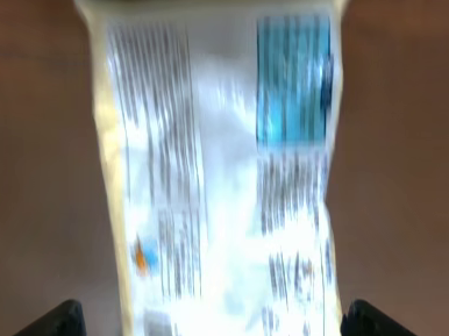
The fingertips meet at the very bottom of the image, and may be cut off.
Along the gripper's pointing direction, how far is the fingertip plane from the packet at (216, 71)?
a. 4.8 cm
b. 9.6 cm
b. 9.6 cm
